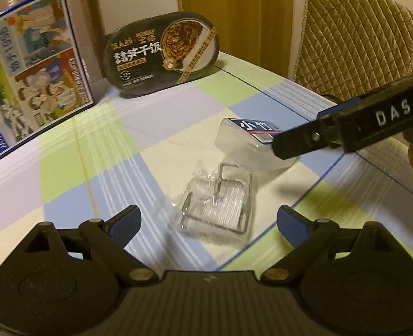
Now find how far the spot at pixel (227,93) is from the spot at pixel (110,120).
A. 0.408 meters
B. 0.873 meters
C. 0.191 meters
C.

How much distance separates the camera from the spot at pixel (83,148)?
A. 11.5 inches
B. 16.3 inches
A.

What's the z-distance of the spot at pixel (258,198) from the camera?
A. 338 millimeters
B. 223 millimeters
B.

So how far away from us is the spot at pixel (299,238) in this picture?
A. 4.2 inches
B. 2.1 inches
A.

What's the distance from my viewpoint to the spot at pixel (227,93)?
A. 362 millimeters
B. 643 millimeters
A.

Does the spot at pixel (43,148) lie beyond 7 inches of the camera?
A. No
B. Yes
B.

